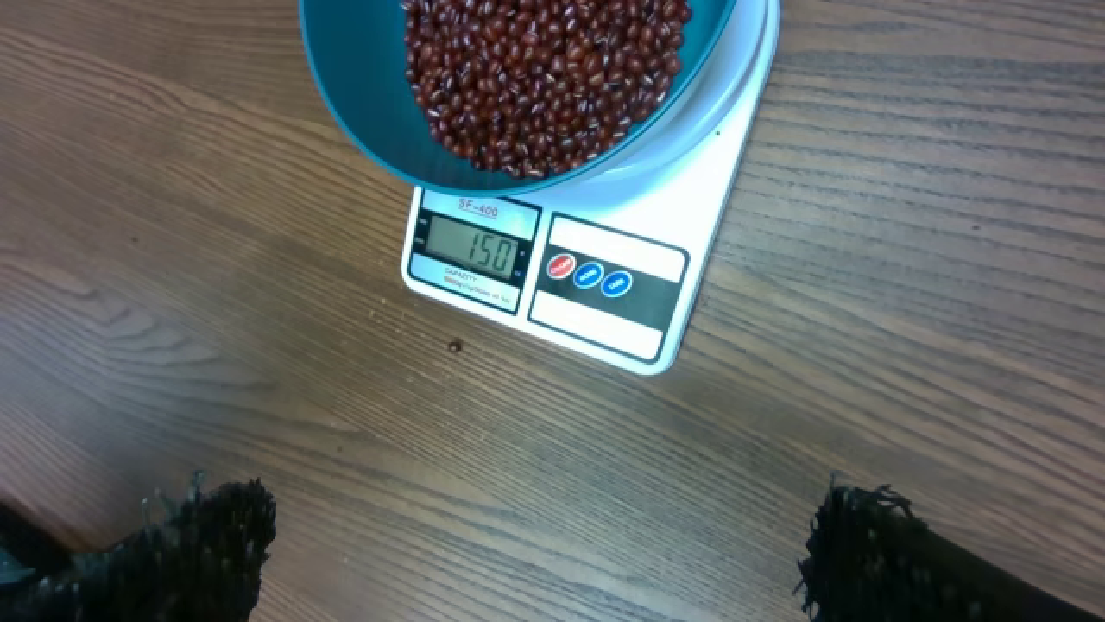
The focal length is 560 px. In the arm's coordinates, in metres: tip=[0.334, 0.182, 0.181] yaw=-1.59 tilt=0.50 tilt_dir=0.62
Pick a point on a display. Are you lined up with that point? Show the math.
Display: pixel (475, 254)
Going straight down, the gripper lands at: (666, 372)
Error right in the image ≈ -0.097 m
Error up in the image ≈ 0.056 m
Image right, in the arm's axes = (cos(yaw), sin(yaw)) = (cos(-1.59), sin(-1.59)) = (-0.019, -1.000)
Image up, in the arm's axes = (-sin(yaw), cos(yaw)) = (1.000, -0.019)
Move = error right × image right + error up × image up = -0.097 × (-0.019, -1.000) + 0.056 × (1.000, -0.019) = (0.058, 0.096) m
Target = tip + move = (0.334, 0.182) + (0.058, 0.096) = (0.392, 0.278) m
Distance to move = √(0.058² + 0.096²) = 0.112 m
Lined up (within 0.02 m)? 0.112 ≥ 0.02, so no
